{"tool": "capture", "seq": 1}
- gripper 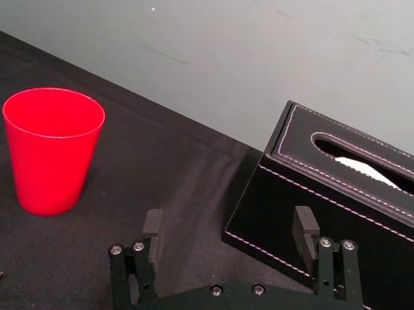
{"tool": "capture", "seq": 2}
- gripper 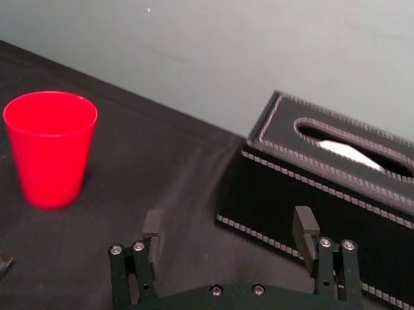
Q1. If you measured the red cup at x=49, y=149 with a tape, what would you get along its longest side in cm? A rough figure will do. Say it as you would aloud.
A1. Nine centimetres

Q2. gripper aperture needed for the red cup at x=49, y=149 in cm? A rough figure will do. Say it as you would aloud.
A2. Six centimetres

